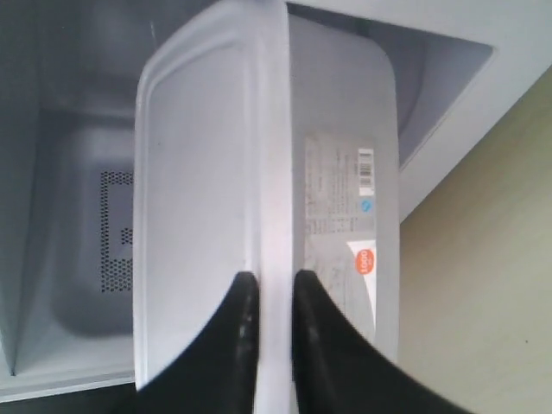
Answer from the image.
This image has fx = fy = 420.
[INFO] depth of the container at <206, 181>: 15.4 centimeters.
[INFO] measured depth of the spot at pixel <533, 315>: 19.3 centimeters.
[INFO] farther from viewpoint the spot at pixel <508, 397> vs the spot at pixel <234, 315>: The spot at pixel <508, 397>.
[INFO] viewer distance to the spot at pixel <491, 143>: 21.1 centimeters.
